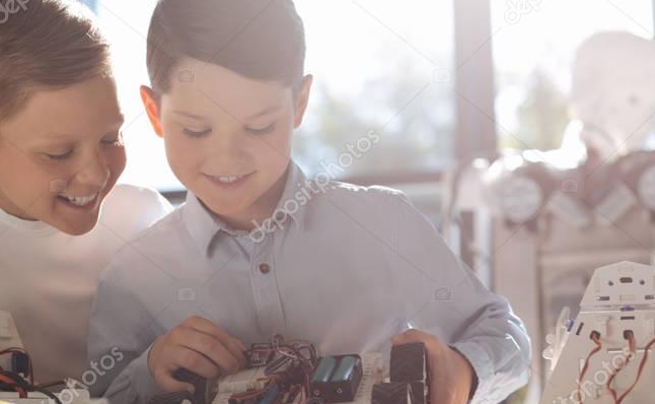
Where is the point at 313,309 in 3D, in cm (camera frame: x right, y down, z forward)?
(-2, 12, 116)

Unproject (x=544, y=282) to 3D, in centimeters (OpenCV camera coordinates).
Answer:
(48, 18, 222)

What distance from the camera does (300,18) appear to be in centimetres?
123

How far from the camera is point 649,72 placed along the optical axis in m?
2.18

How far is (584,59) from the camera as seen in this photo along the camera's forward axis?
2.22 meters

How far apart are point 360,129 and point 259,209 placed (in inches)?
51.0

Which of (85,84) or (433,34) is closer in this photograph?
(85,84)

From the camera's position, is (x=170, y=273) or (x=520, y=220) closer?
(x=170, y=273)

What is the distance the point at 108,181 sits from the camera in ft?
3.97

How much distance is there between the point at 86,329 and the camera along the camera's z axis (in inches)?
46.8

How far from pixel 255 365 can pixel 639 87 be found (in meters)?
1.39

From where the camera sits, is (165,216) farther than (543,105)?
No

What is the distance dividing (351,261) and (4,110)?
0.46m

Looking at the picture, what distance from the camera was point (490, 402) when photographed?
115 centimetres

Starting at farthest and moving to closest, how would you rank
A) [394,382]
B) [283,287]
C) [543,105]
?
[543,105] > [283,287] > [394,382]

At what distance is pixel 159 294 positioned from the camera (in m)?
1.18

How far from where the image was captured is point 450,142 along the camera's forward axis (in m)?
2.64

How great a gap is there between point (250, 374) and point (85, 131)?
0.36 metres

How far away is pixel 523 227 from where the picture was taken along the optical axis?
2251 millimetres

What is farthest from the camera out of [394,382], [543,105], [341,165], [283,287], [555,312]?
[543,105]

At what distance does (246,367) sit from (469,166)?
4.51 feet

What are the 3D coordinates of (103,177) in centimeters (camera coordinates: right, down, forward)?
(-27, -3, 120)

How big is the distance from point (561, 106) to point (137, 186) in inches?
64.8
